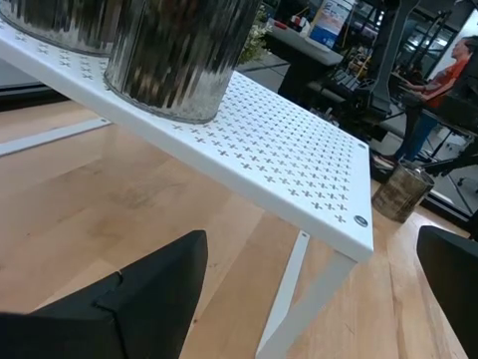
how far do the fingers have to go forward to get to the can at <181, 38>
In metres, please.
0.097
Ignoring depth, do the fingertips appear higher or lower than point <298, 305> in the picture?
higher
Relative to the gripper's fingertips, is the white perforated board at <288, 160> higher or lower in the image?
higher
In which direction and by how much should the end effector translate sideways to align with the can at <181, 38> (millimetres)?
65 to the left
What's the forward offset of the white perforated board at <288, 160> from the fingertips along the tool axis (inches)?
5.0
